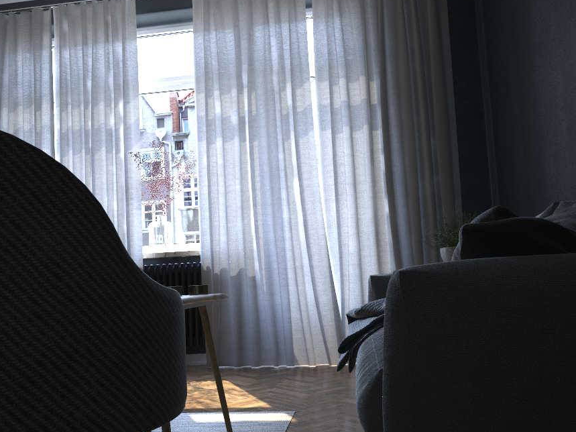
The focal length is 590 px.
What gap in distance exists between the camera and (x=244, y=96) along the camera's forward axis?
4.31m

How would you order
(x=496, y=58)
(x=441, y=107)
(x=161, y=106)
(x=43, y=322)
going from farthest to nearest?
(x=161, y=106) > (x=441, y=107) > (x=496, y=58) > (x=43, y=322)

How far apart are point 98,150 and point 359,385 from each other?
3475mm

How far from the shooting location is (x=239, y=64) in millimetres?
4295

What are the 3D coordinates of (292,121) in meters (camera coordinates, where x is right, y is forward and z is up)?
(0.03, 4.26, 0.68)

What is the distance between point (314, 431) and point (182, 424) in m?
0.57

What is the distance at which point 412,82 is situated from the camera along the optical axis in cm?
417

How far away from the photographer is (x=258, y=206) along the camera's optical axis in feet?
13.7

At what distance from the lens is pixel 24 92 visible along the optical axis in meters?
4.54

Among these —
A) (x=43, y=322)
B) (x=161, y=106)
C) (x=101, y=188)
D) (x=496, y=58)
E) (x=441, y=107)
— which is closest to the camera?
(x=43, y=322)

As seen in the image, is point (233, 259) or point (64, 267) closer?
point (64, 267)

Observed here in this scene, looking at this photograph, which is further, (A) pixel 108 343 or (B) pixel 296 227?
(B) pixel 296 227

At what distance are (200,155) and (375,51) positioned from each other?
4.74 feet

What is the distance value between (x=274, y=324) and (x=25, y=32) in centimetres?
296

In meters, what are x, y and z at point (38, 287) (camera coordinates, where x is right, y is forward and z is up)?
(-0.34, 0.79, -0.10)

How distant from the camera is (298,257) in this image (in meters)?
4.06

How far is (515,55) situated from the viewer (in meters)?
3.41

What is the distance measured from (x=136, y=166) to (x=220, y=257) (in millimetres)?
934

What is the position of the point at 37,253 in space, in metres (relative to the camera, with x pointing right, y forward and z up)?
(-0.34, 0.79, -0.05)

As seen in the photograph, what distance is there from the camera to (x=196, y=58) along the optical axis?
4.39 metres

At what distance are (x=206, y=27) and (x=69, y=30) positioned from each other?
1070 mm

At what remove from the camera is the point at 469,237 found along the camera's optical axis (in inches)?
40.4

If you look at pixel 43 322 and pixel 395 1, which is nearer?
pixel 43 322
